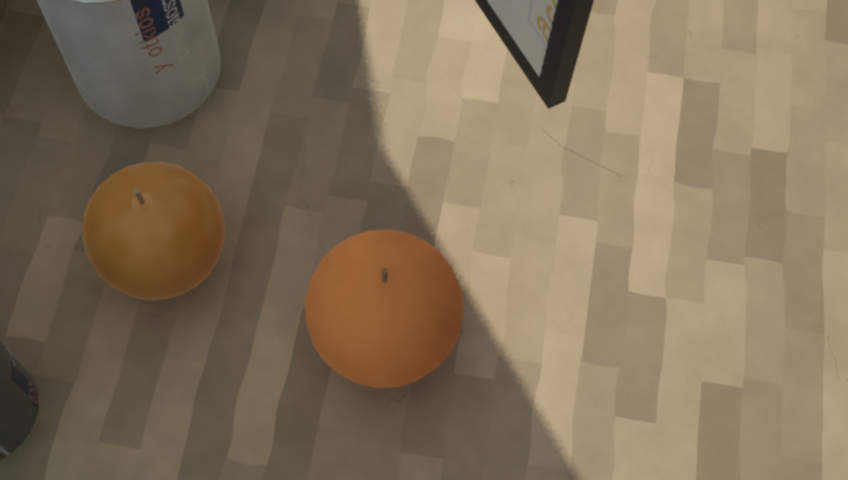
depth from camera for the spot at pixel (154, 80)
I need it in centimetres. Return JSON. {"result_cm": 51.1}
Between the spot at pixel (86, 356) and the spot at pixel (214, 260), how far is it in centimetres? Return JSON. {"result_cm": 7.5}
Tell me how far into the scene the spot at pixel (75, 199) sits, measured from the camera. I need it in centimetres. Return JSON. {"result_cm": 53.2}
Depth to the spot at pixel (742, 375), please. I need it in centimetres. Return JSON. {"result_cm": 50.6}
Need depth of the spot at pixel (86, 356) from the camera. I need it in centimetres. Return JSON. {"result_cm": 49.9}
How far from the camera would you say the spot at pixel (322, 439) is in centimetres? Return JSON. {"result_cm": 48.6}
Determine the distance from the spot at pixel (167, 184) to the spot at pixel (322, 439). I need it in centimetres. Return JSON. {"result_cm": 13.2}
